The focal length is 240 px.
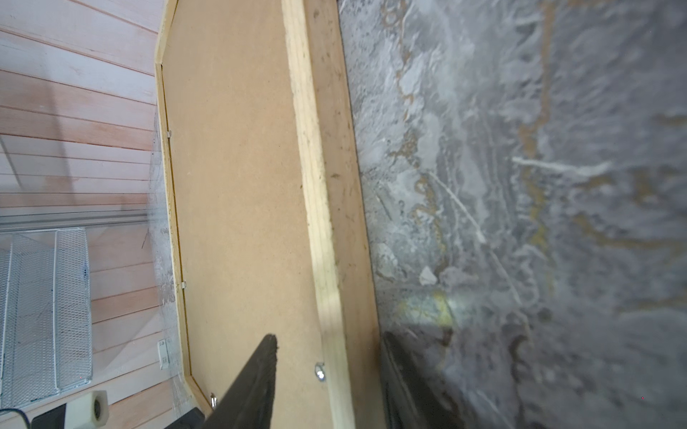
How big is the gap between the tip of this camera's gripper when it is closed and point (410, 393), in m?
0.039

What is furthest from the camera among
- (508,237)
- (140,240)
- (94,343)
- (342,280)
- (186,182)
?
(140,240)

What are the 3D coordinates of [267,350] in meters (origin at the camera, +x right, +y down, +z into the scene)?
(-0.021, 0.045, 0.083)

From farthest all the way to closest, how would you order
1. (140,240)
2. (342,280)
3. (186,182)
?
(140,240), (186,182), (342,280)

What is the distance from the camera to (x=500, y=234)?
0.066m

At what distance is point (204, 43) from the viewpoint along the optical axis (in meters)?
0.216

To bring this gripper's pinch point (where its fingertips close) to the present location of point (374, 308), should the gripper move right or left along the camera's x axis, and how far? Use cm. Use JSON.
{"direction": "right", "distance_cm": 2.0}

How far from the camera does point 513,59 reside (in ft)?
0.204

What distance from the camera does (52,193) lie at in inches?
23.15

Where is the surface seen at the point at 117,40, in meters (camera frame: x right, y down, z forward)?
(-0.329, -0.252, 0.378)

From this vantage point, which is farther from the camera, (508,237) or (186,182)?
(186,182)

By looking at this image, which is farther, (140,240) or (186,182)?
(140,240)

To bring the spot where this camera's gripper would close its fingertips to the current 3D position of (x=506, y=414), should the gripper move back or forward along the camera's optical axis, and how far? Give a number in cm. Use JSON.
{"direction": "back", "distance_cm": 2.7}

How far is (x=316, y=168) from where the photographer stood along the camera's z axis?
0.093 m

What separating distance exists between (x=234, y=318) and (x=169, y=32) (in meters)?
0.348

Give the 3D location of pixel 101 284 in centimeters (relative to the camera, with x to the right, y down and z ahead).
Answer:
(-61.7, 19.0, 65.6)

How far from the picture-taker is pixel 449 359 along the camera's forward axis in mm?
78

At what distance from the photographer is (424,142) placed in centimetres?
8.1

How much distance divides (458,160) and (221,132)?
0.180 m

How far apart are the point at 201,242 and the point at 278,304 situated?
14.8cm

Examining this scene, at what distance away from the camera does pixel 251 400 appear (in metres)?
0.065

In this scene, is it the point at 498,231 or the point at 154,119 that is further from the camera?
the point at 154,119

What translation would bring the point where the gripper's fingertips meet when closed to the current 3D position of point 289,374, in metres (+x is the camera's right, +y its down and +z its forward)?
(-0.021, 0.040, 0.046)

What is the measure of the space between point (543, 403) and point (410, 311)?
0.038 metres

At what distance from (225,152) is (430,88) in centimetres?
15.9

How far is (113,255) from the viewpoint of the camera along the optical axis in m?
0.697

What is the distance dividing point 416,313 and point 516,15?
8.7 centimetres
